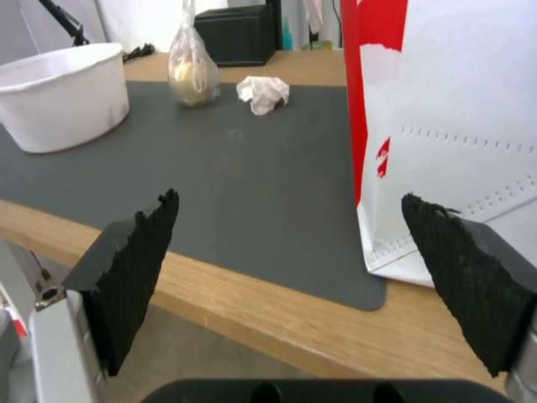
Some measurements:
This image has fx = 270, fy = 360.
Based on the photo, the length of the tissue at x=263, y=94 is estimated at 0.092 metres.
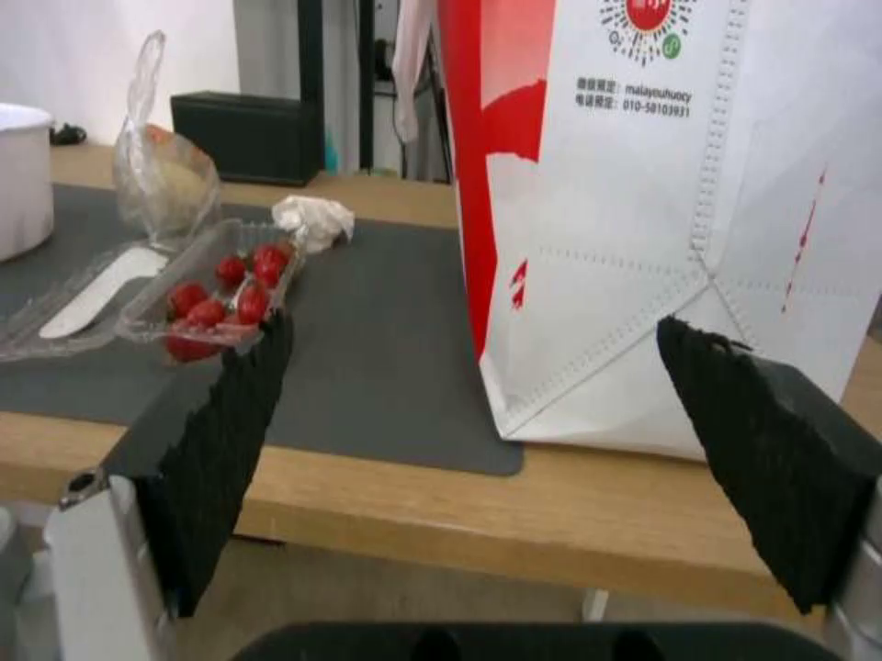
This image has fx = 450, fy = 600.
Based on the photo, the length of the crumpled white tissue at x=313, y=221 is estimated at 0.090 metres.
